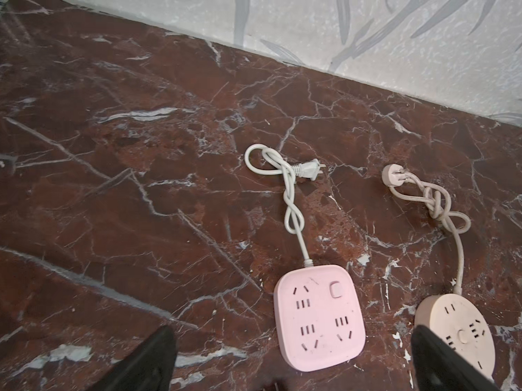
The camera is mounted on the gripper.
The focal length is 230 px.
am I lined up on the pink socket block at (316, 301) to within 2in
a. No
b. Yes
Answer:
a
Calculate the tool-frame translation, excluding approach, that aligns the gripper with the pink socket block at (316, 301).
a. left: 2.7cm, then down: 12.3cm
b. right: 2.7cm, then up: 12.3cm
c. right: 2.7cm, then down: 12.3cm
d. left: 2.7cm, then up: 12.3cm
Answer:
c
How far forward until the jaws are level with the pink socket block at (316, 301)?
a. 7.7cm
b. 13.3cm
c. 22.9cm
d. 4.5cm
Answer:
b
